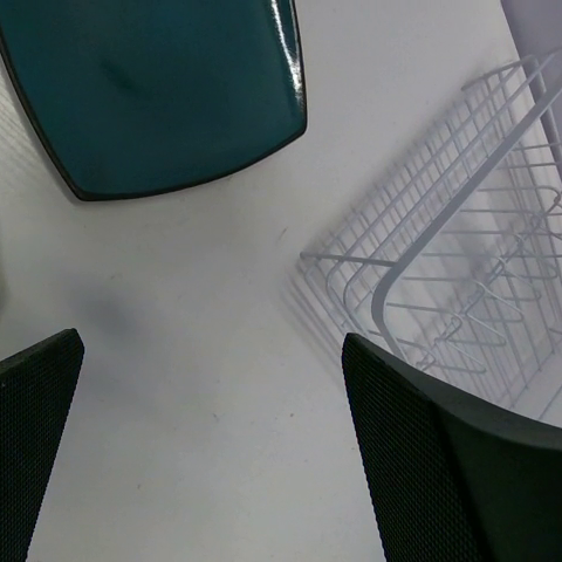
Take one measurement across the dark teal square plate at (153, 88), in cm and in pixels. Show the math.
Actual size ≈ 18.0 cm
Edges: (21, 100), (305, 100)
Size in the image = 305 - 21 = 284 px
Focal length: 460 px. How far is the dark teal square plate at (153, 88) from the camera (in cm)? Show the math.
Distance from the camera = focal length × actual size / size in the image = 460 × 18.0 / 284 = 29.2 cm
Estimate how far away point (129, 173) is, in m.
0.272
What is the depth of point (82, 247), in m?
0.287
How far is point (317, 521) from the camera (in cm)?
44.9
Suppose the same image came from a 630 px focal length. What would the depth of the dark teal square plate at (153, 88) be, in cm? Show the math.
Distance from the camera = focal length × actual size / size in the image = 630 × 18.0 / 284 = 39.9 cm
